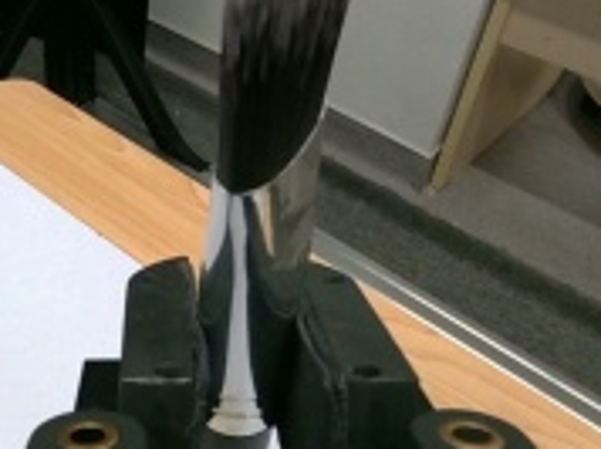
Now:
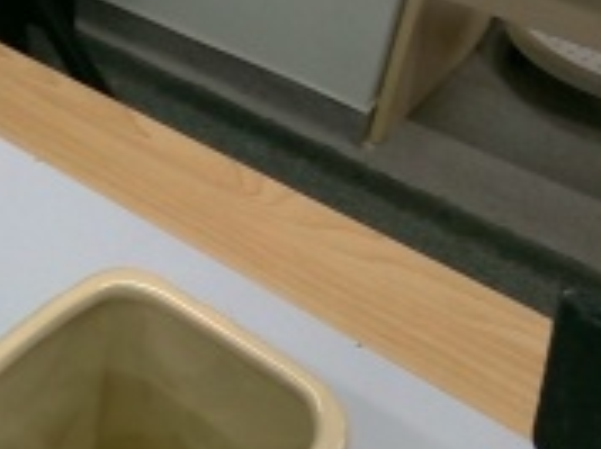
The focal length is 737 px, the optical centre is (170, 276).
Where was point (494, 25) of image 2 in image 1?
[568, 75]
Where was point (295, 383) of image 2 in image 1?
out of view
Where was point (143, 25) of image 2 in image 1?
[209, 57]
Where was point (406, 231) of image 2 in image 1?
[464, 282]
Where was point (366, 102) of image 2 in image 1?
[430, 147]
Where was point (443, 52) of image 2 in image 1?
[513, 99]
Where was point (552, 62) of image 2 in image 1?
out of view
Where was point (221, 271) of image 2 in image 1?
hidden
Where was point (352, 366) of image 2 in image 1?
out of view
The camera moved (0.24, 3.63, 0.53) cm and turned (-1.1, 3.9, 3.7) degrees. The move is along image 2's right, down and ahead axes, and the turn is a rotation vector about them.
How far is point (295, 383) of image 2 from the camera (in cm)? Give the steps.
Same point in image 1: out of view, so can't triangulate
Depth by eye ≈ 17.5 cm
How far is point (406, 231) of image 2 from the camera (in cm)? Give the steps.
Same point in image 1: (464, 282)
Lens distortion: small
With the camera's turn undone = (464, 282) rotated by (1.1, -3.9, -3.7) degrees = (407, 251)
Parallax in y = 251 - 231 = 20 px
Pixels from centre = 251 - 276 = -25 px
Depth = (focal length * move down - pixels from centre * move ahead) / parallax = (737 * 3.63 - (-25) * 0.53) / 20 = (2675.31 - (-13.25)) / 20 = 2688.56 / 20 = 134.4 cm
